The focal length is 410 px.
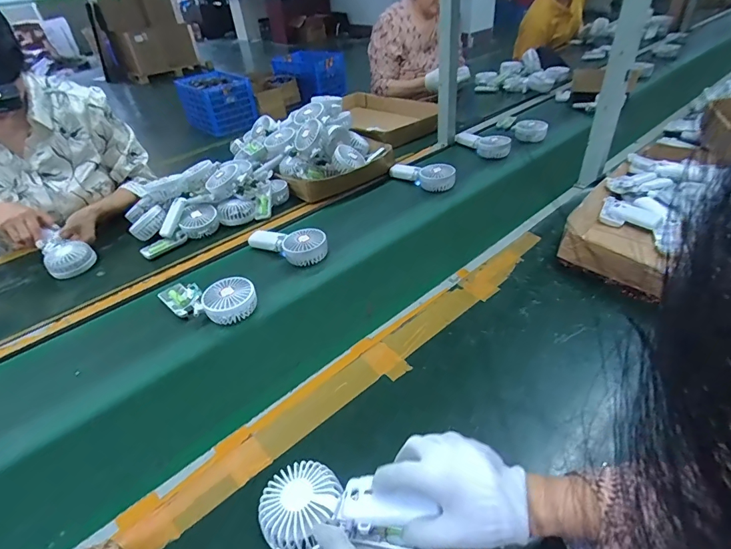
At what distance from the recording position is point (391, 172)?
1.103 meters

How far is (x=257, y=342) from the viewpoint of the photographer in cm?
70.1

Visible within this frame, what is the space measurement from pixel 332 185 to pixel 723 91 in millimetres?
1317

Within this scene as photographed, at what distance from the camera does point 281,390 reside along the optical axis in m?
0.709

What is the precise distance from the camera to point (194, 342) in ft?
2.282

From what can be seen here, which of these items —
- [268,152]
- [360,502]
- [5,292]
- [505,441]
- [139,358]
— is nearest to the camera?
[360,502]

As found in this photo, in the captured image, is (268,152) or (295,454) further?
(268,152)

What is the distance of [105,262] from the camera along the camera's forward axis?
37.69 inches

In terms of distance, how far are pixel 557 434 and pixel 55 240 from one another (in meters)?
1.021

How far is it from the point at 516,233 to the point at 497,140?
1.386ft

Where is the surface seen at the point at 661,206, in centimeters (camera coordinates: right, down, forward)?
(59.7, -13.7, 82.2)

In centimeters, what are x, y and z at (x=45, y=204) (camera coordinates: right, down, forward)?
(-73.3, -16.2, 95.2)

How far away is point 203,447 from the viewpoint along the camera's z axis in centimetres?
64.7

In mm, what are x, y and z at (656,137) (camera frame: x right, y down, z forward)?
(853, -402, 1194)

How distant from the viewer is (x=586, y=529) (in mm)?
342

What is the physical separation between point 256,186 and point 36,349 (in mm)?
529

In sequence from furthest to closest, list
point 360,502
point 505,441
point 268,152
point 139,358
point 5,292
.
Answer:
point 268,152
point 5,292
point 139,358
point 505,441
point 360,502

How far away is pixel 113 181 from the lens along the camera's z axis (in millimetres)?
1044

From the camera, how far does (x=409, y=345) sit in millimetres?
628

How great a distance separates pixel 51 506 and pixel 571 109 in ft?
5.710

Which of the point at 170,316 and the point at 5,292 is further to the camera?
the point at 5,292

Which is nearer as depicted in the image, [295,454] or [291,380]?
[295,454]

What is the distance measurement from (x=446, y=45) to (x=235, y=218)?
2.305ft
